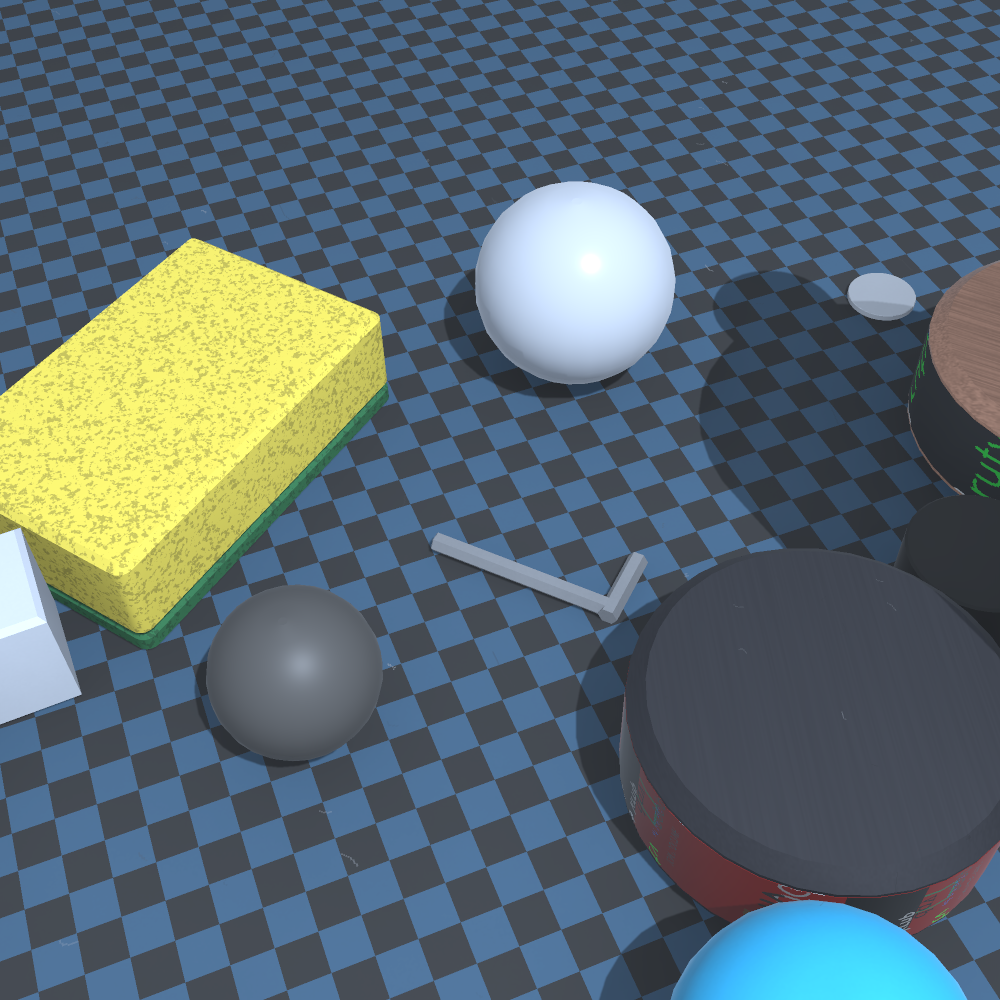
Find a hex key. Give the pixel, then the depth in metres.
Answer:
[547,582], 0.334 metres

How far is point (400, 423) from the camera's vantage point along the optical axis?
0.38 metres

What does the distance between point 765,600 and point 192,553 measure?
0.458ft

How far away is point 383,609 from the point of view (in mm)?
335

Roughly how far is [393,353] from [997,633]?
0.620 ft

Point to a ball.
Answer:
[575,282]

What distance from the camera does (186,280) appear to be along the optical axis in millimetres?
370

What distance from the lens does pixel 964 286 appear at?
359 millimetres

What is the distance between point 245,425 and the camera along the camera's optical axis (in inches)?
13.08

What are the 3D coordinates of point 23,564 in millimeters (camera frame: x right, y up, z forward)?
(-111, -15, 305)

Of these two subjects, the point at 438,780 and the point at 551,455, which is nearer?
the point at 438,780

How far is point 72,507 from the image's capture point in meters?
0.32

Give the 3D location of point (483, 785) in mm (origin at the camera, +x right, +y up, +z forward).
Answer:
(-4, -66, 302)

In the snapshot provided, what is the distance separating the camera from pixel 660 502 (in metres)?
0.36

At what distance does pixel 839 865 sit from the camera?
0.25m

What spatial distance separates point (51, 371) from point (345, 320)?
0.258 ft

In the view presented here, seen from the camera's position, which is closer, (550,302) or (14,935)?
(14,935)

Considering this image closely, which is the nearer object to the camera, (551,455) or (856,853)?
(856,853)

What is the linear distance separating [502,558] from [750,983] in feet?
0.47
